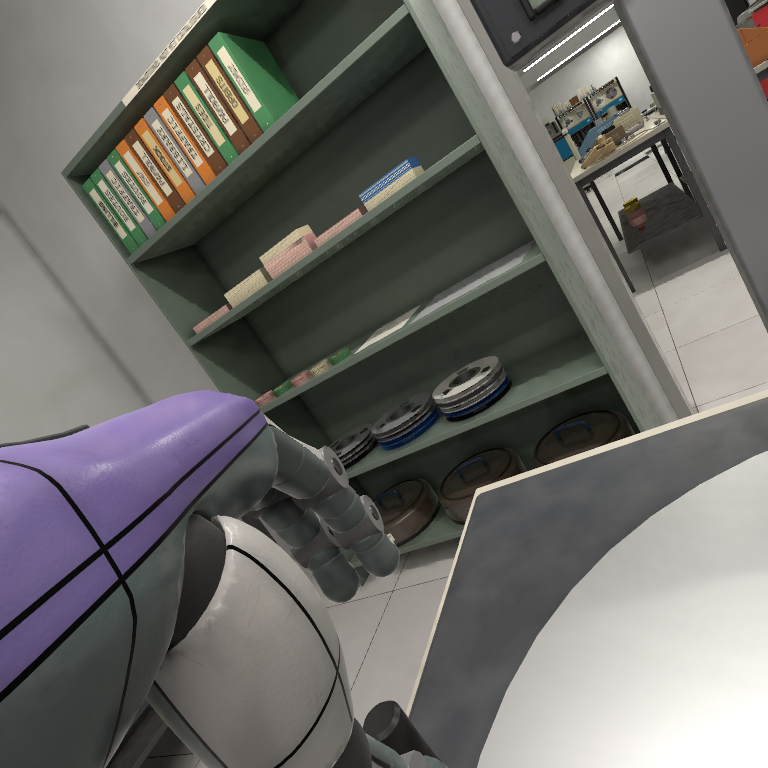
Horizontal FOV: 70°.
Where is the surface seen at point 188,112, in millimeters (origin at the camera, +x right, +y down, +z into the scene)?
(-609, -845, 1693)

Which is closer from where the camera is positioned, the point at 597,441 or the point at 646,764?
the point at 646,764

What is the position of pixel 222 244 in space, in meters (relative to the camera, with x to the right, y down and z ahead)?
(-0.674, -0.582, 2.269)

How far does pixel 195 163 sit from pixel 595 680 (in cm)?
187.8

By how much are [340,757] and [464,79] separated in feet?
5.75

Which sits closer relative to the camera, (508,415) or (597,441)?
(597,441)

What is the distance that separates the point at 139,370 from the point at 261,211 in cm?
115.8

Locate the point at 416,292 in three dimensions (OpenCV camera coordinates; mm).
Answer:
(124, -349, 2075)

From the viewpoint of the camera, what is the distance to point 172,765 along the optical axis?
1971mm

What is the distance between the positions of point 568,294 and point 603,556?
1.32 m

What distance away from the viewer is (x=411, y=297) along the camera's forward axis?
2.09 meters

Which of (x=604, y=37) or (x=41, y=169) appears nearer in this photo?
(x=41, y=169)

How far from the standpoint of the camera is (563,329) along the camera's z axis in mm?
1950

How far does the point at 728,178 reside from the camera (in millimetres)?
295

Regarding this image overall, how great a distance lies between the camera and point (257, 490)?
0.383 feet

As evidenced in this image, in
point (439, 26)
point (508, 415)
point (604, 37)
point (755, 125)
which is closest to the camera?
point (755, 125)

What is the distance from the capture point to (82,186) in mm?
1944

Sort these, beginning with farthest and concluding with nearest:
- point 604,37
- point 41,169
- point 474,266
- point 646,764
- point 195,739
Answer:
point 604,37
point 41,169
point 474,266
point 646,764
point 195,739

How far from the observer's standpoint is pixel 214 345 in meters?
2.17

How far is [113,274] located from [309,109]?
1.46 m

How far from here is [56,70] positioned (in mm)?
2208

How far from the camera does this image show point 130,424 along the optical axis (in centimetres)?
9.6

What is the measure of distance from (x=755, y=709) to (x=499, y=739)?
0.10m
